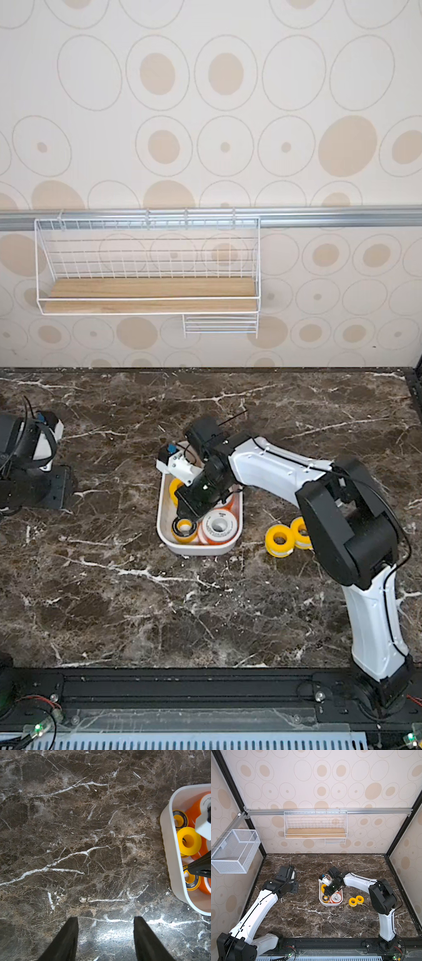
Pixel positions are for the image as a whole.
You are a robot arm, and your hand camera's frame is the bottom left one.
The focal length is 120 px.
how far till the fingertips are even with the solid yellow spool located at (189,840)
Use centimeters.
18.5 centimetres
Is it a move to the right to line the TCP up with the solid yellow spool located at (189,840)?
yes
